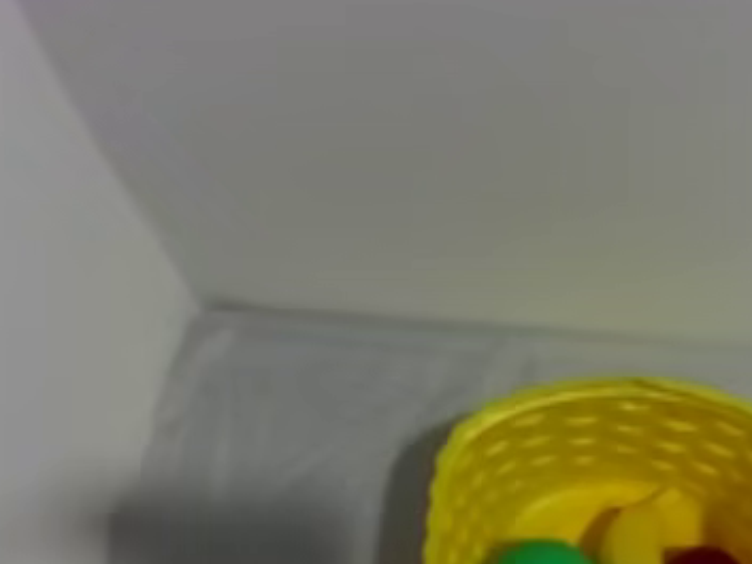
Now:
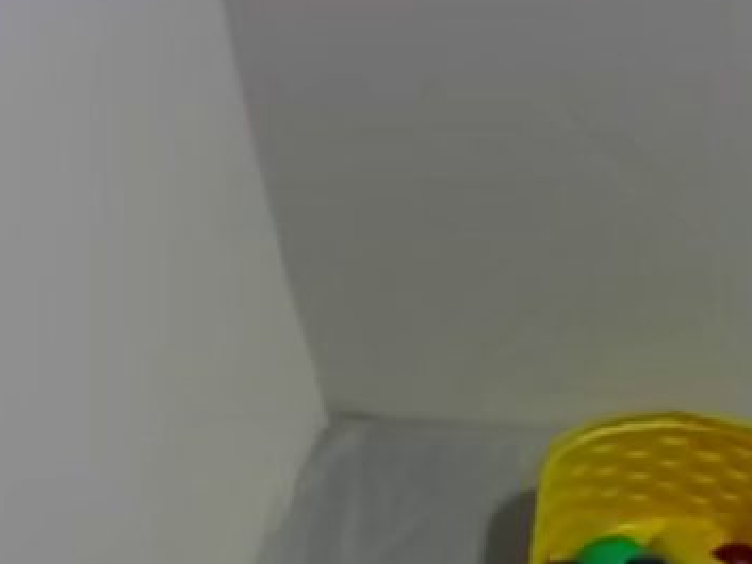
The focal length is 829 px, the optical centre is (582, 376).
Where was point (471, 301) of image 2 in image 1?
[352, 176]
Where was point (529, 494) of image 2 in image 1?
[443, 431]
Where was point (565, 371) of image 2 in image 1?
[490, 260]
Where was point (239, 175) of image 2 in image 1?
[7, 49]
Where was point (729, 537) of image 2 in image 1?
[703, 521]
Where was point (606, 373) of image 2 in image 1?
[545, 264]
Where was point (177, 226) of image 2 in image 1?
out of view
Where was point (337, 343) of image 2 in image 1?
[189, 225]
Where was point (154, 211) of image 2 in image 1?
out of view
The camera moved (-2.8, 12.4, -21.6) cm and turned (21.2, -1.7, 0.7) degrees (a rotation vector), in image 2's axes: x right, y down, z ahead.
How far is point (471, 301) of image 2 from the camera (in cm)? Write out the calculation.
Match in image 1: (352, 176)
Lens distortion: too large to triangulate
Estimated depth ~ 69.4 cm
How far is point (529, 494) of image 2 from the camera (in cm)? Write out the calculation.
Match in image 1: (443, 431)
Lens distortion: small
With the camera's turn undone = (443, 431) rotated by (-21.2, 1.7, -0.7) degrees = (458, 763)
Parallax in y = 763 - 494 = 269 px
Pixels from centre = 763 - 376 = 387 px
Depth = (focal length * move down - pixels from centre * move ahead) / parallax = (829 * 12.4 - 387 * (-21.6)) / 269 = (10279.6 - (-8359.2)) / 269 = 18638.8 / 269 = 69.3 cm
